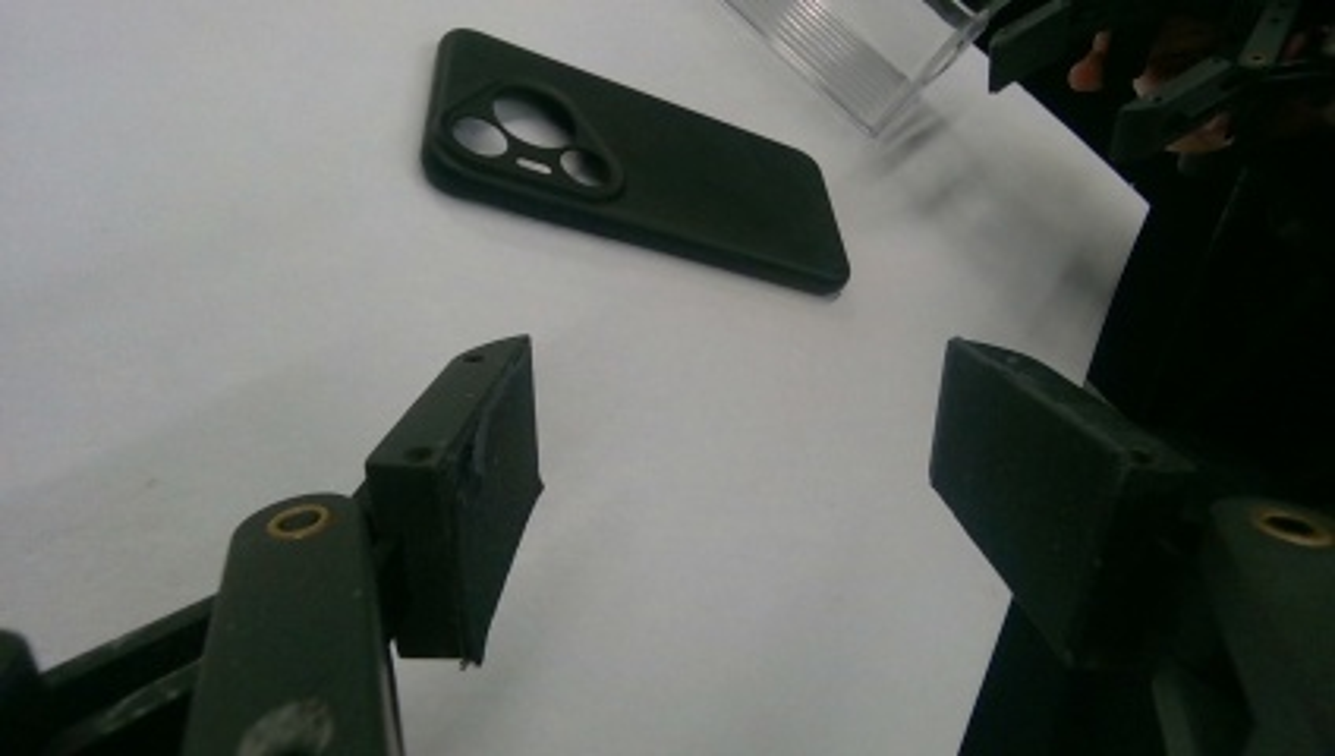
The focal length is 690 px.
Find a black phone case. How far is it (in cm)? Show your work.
Location: (665, 181)
Opposite edges: (433, 104), (831, 213)
Span in the image = √((831 − 433)² + (213 − 104)²) = 413 px
True span ≈ 16.1 cm
Depth = focal length × true span ÷ span in the image = 690 × 16.1 ÷ 413 = 26.9 cm
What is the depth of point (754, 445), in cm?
21.7
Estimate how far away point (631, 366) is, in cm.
21.1
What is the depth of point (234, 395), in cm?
15.5
